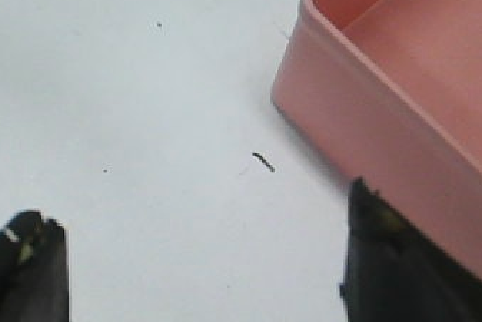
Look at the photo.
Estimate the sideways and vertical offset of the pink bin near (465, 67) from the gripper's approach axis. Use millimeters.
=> Right 165 mm, then down 83 mm.
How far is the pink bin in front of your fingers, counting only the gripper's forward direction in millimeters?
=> ~310 mm.
